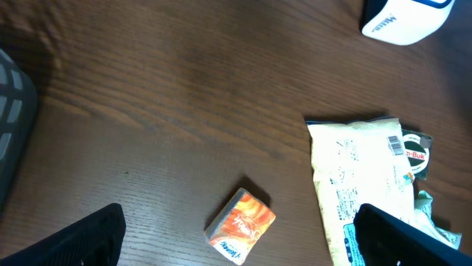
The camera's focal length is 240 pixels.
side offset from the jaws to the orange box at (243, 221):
Right 0.7 centimeters
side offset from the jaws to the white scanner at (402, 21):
Right 20.8 centimeters
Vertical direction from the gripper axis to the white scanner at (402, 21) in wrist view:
Up
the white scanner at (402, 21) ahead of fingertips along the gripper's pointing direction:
26.2 centimeters
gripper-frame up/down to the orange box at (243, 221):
Down 14.0 centimeters
